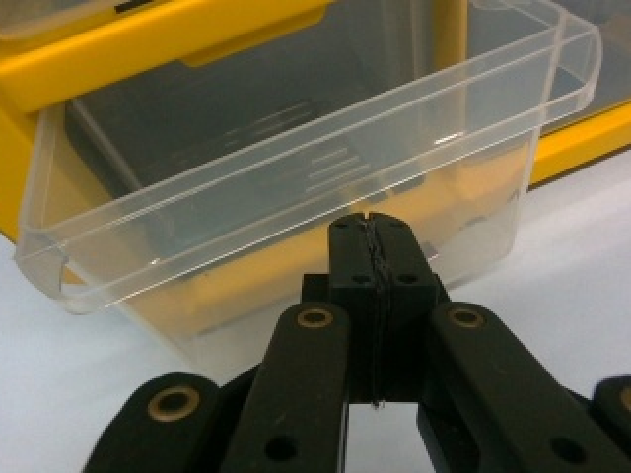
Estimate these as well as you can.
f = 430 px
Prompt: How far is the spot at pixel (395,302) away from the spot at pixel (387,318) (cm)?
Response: 0.4 centimetres or so.

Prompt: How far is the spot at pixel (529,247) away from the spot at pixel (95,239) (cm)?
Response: 15.7 centimetres or so.

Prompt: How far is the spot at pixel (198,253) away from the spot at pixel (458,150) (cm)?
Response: 7.2 centimetres or so.

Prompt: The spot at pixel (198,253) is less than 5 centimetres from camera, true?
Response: no

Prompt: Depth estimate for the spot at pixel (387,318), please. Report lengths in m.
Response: Somewhere near 0.080 metres.

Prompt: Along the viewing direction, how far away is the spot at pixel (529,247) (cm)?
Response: About 17.3 centimetres from the camera.

